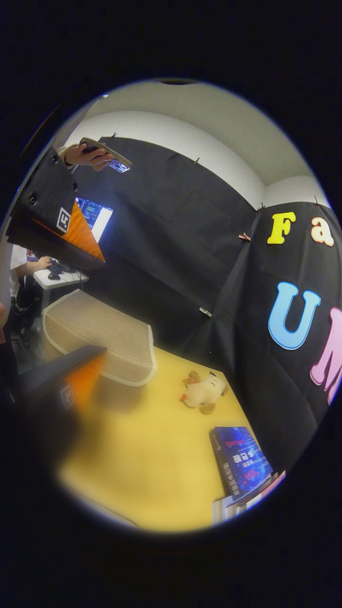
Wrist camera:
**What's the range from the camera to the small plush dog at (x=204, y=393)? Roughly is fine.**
45 cm

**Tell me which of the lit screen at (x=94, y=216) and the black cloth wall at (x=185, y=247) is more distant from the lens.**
the black cloth wall

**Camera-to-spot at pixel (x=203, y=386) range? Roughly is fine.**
48 cm

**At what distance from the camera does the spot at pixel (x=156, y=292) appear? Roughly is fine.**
104 cm

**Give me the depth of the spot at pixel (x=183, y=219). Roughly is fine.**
99 cm

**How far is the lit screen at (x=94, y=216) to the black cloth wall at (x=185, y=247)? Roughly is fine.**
74 cm

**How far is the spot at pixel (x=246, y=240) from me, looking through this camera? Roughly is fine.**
107 cm

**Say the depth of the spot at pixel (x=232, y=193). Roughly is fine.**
101 cm

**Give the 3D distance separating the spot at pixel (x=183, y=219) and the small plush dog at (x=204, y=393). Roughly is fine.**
107 cm

